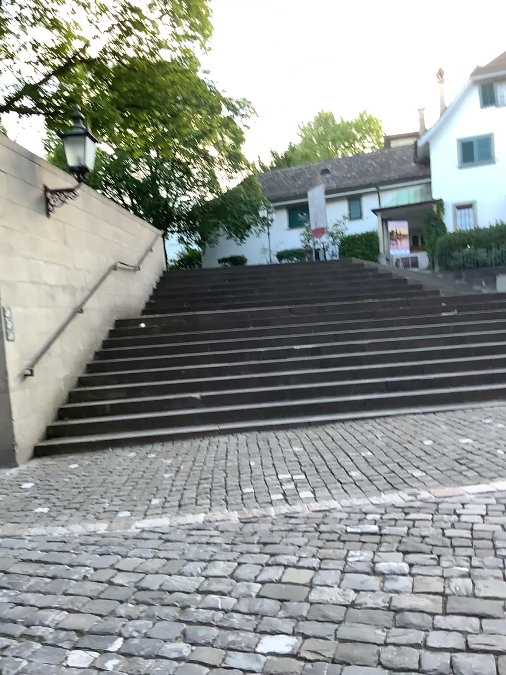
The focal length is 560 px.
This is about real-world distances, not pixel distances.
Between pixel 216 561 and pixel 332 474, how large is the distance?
1.60 meters

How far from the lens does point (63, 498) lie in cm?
438

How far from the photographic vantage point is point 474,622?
225 cm

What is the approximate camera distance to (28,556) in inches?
131

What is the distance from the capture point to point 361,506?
3.70m

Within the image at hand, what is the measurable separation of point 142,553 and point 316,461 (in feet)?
6.39

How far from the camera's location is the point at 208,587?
275 centimetres

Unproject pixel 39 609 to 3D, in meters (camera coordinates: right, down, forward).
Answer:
(-1.01, 1.33, 2.68)

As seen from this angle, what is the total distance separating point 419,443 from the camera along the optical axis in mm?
4977

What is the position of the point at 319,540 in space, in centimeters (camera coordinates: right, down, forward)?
(38, 120, 320)

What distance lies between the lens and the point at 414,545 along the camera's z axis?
9.90 feet

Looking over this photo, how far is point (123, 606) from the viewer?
8.71ft

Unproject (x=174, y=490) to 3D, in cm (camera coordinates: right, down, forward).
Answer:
(-61, 125, 437)

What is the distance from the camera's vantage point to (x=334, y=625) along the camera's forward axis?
233 cm
